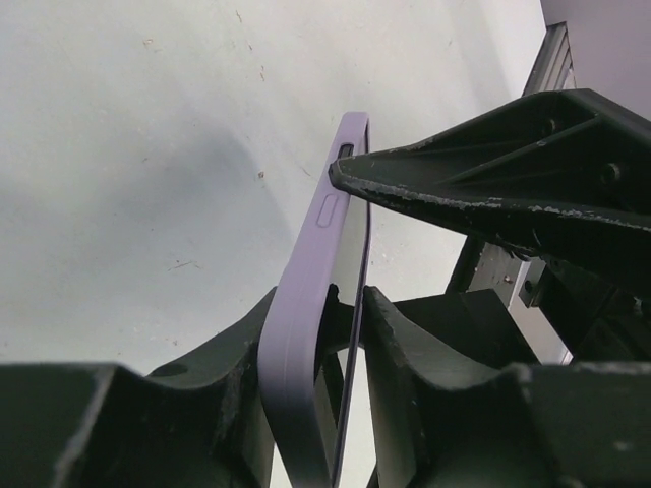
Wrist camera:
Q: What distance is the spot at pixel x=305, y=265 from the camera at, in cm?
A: around 9.6 cm
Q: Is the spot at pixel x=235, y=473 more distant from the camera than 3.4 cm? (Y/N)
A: Y
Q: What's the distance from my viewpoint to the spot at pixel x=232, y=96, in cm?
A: around 21.3 cm
